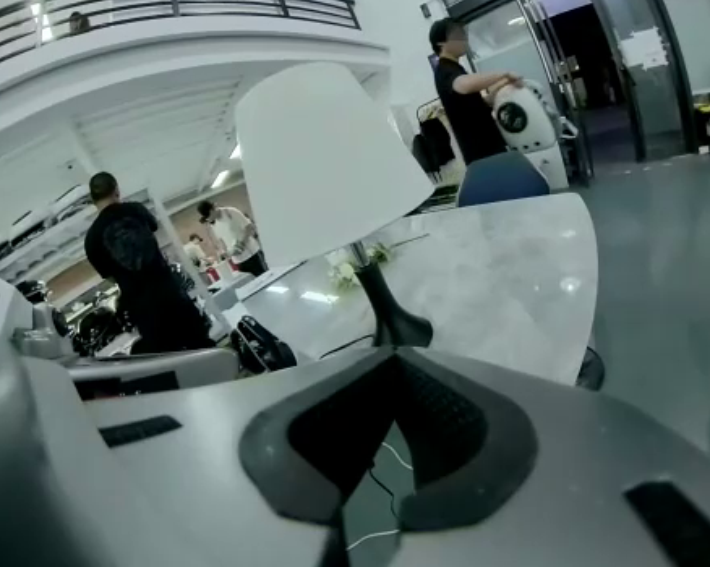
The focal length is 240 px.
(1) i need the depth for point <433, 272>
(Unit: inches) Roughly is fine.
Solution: 19 inches
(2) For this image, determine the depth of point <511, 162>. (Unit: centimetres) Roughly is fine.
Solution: 89 centimetres
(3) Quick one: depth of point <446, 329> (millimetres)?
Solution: 339 millimetres
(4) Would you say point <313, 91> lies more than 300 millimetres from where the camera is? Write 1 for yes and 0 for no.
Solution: 0
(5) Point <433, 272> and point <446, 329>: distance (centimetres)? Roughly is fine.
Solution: 18 centimetres
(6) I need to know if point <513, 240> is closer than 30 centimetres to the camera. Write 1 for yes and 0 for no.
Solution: 0
